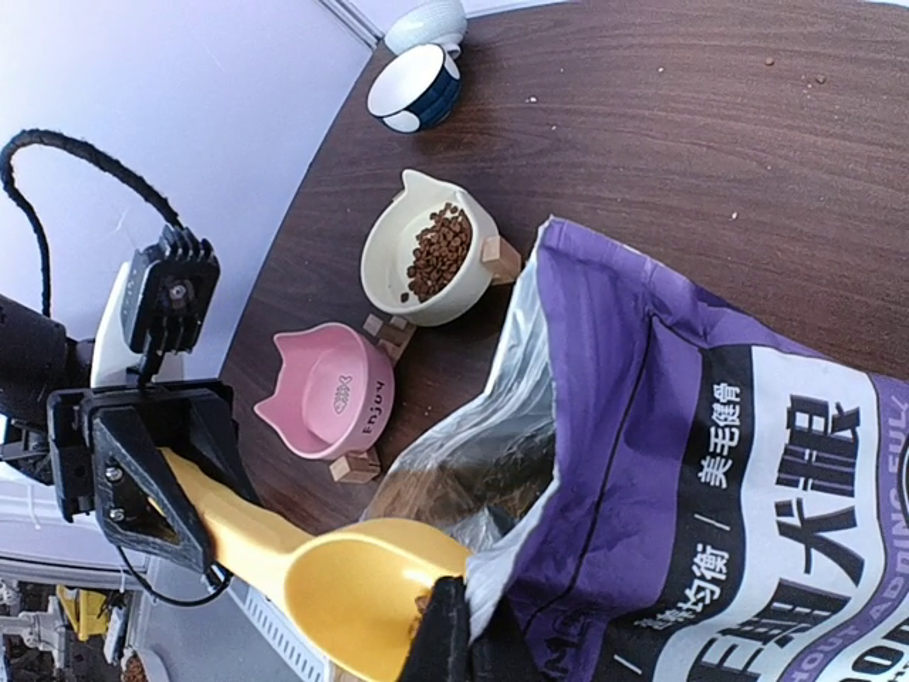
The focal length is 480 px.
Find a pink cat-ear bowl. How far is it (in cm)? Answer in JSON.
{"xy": [330, 405], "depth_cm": 45.2}
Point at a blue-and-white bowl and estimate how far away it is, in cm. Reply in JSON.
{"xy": [415, 93], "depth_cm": 47.4}
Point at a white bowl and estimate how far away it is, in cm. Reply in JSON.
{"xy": [436, 22], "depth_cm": 50.0}
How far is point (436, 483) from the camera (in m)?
0.112
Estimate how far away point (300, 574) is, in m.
0.135
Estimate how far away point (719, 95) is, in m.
0.345
